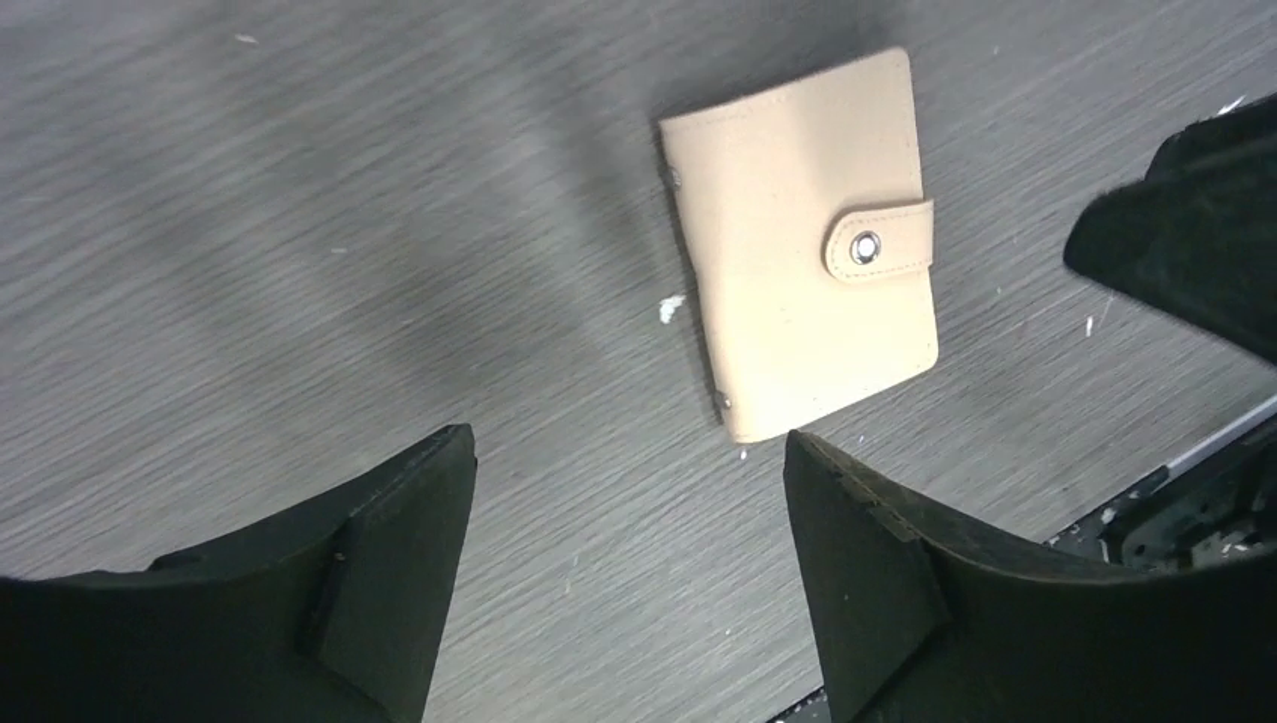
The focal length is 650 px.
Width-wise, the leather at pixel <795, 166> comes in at 7.6 cm.
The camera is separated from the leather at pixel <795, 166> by 18.3 cm.
